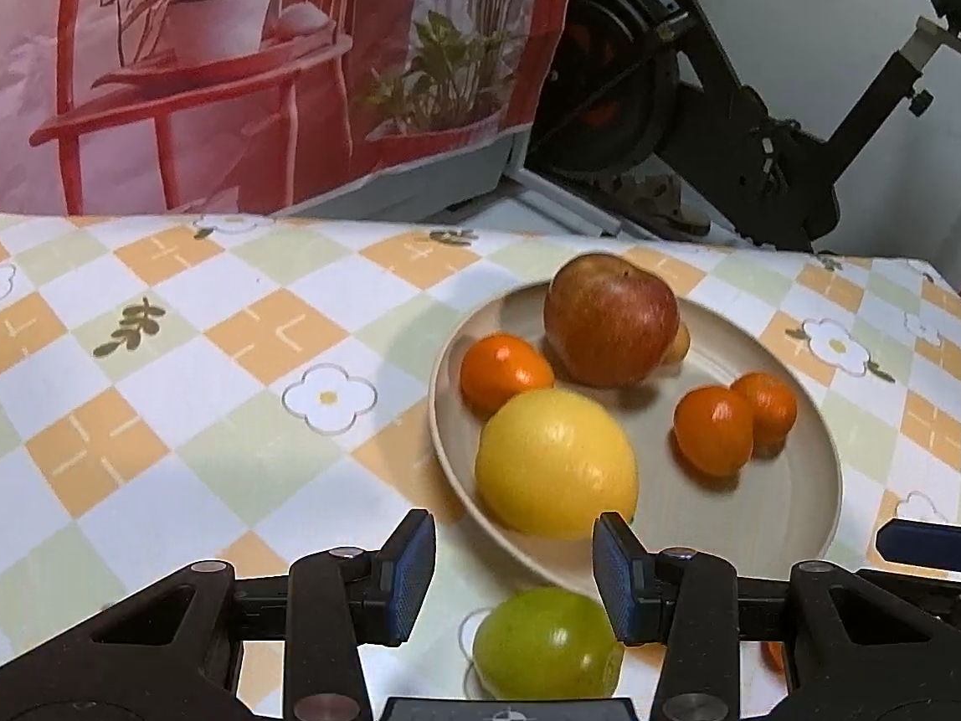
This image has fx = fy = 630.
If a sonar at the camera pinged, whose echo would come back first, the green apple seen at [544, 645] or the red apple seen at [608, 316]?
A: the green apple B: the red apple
A
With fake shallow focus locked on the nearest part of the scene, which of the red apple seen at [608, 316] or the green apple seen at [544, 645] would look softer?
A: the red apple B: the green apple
A
